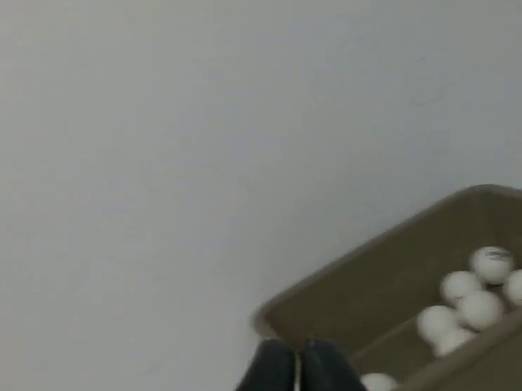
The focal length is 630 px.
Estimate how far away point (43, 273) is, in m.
0.571
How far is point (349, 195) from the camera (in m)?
0.670
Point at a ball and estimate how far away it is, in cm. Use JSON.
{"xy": [491, 263], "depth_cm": 62.4}
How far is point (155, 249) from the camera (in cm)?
60.5
